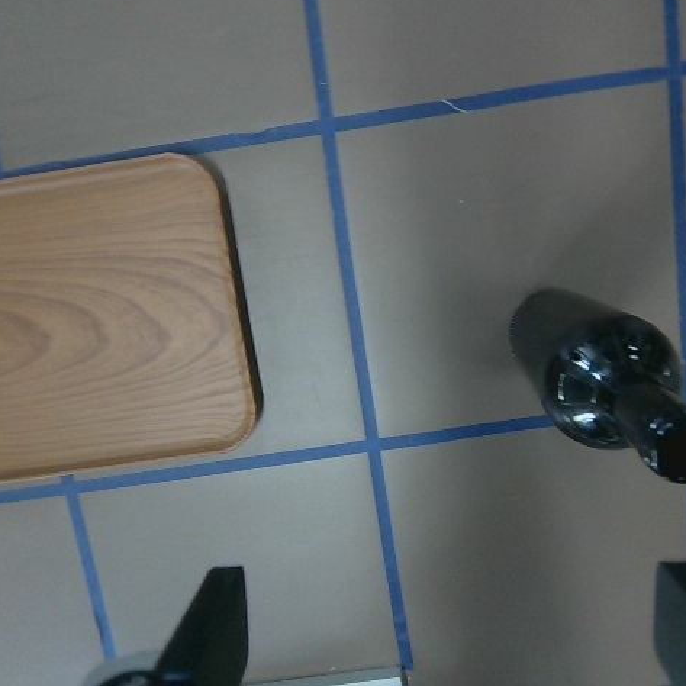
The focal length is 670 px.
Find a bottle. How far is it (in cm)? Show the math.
Position in the image: (604, 370)
Edge pixels: (592, 445), (644, 321)
Span in pixels = √((644 − 592)² + (445 − 321)²) = 134 px
True span ≈ 7.0 cm
Distance = focal length × true span ÷ span in pixels = 670 × 7.0 ÷ 134 = 35.0 cm
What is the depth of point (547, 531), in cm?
53.2
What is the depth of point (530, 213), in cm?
48.5
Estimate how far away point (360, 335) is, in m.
0.505
